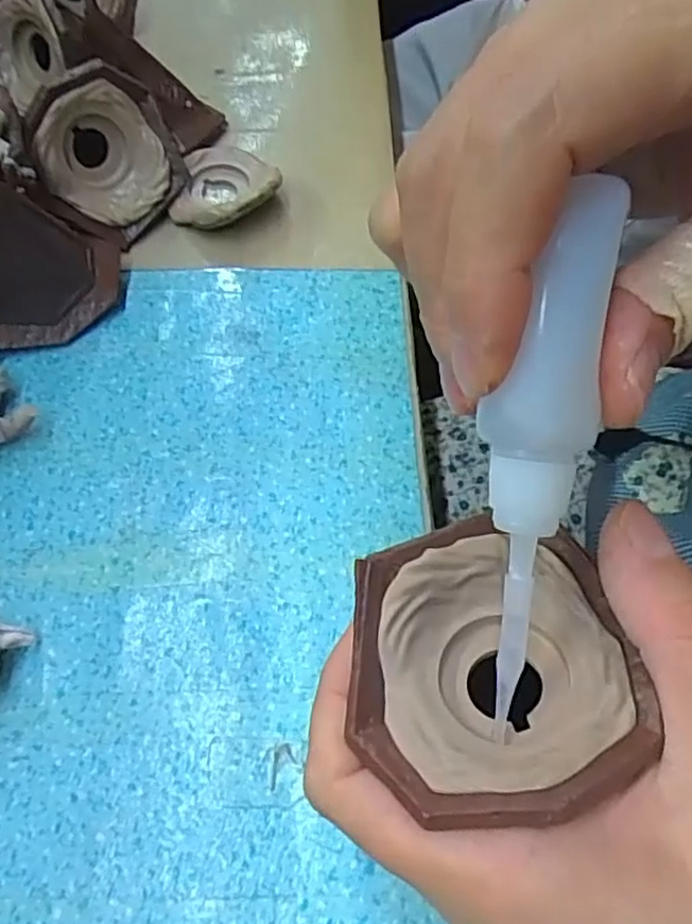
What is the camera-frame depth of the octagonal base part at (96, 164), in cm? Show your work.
Edges: (44, 88), (165, 209)
Actual size parallel to the image plane: about 7.2 cm
Size in pixels = sqrt((165 - 44)^2 + (209 - 88)^2) = 171 px
Focal length: about 700 px
Depth = focal length * actual size / size in pixels = 700 * 7.2 / 171 = 29.5 cm
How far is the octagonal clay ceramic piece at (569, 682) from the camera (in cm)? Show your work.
Edges: (346, 699), (659, 701)
Actual size parallel to the image plane: about 6.7 cm
Size in pixels = sqrt((659 - 346)^2 + (701 - 699)^2) = 313 px
Depth = focal length * actual size / size in pixels = 700 * 6.7 / 313 = 15.0 cm
